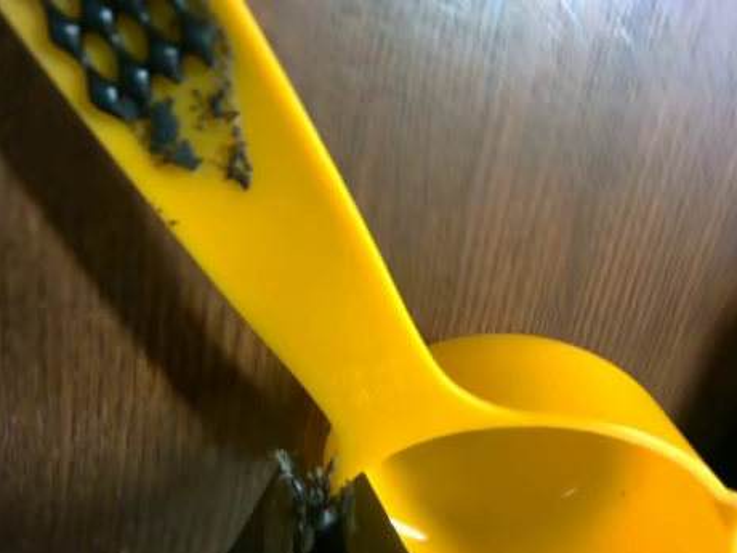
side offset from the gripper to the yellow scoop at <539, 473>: right 46 millimetres
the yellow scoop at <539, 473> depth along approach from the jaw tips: 12 millimetres
